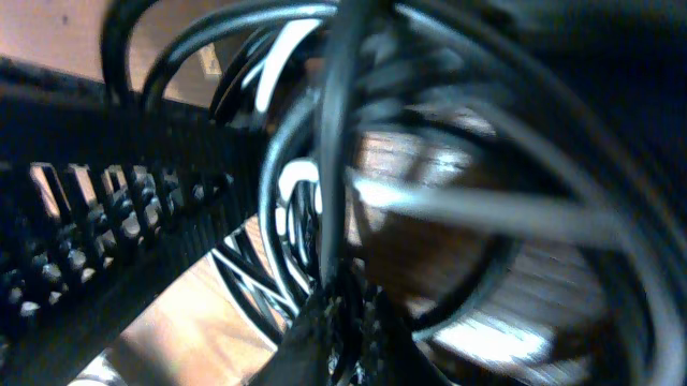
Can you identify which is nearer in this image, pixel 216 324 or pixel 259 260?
pixel 259 260

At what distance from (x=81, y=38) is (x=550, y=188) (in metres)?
0.205

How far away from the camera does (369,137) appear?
0.081m

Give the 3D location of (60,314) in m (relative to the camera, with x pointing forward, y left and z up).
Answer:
(0.064, 0.052, -0.023)

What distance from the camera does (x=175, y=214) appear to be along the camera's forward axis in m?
0.081

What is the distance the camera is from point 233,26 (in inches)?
3.31

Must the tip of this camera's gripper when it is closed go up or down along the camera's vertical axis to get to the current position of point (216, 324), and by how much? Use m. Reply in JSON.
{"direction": "down", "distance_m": 0.043}

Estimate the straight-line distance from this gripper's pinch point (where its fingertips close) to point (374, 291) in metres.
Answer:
0.012

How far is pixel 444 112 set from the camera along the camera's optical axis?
0.223ft

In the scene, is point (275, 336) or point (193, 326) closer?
point (275, 336)

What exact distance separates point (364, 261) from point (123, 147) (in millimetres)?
65

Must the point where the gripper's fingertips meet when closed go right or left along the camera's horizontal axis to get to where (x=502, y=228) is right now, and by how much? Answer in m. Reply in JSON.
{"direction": "right", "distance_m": 0.033}

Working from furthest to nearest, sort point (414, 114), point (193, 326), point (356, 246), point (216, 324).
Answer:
point (193, 326)
point (216, 324)
point (356, 246)
point (414, 114)

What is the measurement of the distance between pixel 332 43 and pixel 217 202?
4.7 cm

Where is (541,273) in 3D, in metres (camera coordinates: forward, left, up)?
(0.068, -0.040, -0.016)

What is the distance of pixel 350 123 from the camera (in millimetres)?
80

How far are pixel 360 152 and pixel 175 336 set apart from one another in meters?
0.266

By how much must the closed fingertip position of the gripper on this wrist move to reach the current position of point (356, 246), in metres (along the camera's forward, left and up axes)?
(0.004, -0.005, 0.019)

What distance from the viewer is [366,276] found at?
10.1 cm

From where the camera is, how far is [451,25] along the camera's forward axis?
0.060m

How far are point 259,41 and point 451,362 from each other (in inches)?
3.90

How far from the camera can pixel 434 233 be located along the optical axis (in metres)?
0.081

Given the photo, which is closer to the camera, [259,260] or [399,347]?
[399,347]

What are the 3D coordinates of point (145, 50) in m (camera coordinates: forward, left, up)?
(0.131, 0.074, 0.054)

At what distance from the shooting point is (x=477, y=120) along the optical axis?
0.212 ft

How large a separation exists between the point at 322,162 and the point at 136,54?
0.104 m

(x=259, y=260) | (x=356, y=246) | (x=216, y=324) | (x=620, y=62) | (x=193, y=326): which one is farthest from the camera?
(x=193, y=326)
